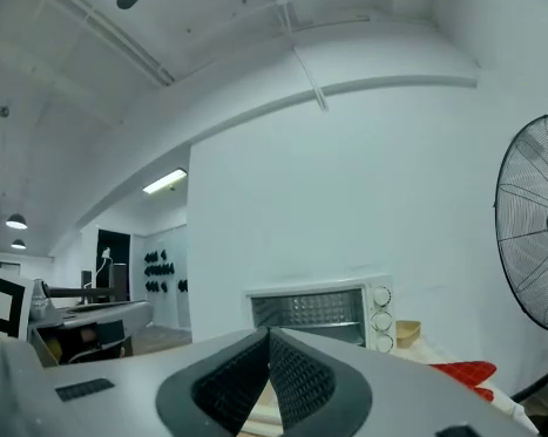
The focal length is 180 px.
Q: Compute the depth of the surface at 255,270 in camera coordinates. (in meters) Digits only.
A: 0.896
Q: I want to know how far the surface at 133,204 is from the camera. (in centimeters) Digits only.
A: 371.2
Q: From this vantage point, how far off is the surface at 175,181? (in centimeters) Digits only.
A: 299.2
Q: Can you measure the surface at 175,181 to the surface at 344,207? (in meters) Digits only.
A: 3.098
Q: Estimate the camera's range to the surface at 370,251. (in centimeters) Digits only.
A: 73.6
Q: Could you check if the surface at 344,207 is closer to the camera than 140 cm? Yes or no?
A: yes
